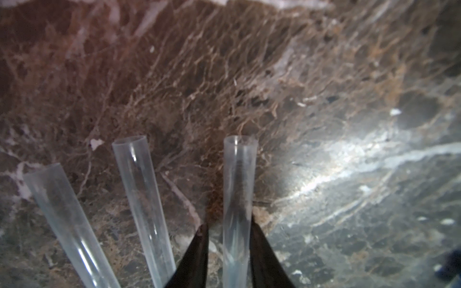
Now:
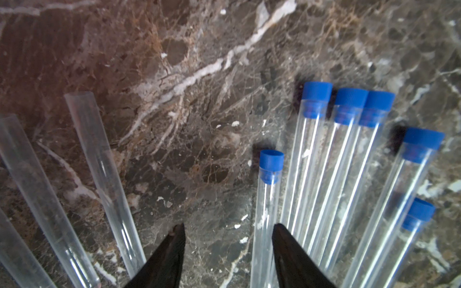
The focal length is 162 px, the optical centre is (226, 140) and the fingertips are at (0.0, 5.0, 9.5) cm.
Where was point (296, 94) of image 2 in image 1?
out of view
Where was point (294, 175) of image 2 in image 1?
out of view
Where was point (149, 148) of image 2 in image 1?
[311, 219]
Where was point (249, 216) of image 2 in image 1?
out of view
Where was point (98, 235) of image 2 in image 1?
[206, 286]
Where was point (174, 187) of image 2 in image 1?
[322, 266]
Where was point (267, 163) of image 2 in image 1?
out of view
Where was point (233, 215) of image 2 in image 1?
out of view
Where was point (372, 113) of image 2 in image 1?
out of view
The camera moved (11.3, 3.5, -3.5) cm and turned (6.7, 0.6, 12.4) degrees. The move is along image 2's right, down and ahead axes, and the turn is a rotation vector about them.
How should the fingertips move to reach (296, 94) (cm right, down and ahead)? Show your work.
In image 1: out of view, so can't triangulate
Estimated depth ≈ 11.0 cm
Right of the camera ≈ 4.8 cm
Down from the camera ≈ -2.9 cm
Offset = (right, down, depth) - fingertips = (4.8, -2.9, 11.0) - (0.0, 5.0, 9.5) = (4.8, -7.9, 1.5) cm
Would closing now pinch that exact spot? no
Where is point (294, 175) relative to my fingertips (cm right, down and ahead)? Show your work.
In image 1: out of view, so can't triangulate
Estimated depth ≈ 11.9 cm
Right of the camera ≈ 5.0 cm
Down from the camera ≈ 2.4 cm
Offset = (right, down, depth) - fingertips = (5.0, 2.4, 11.9) - (0.0, 5.0, 9.5) = (5.0, -2.6, 2.4) cm
Would closing now pinch that exact spot? no
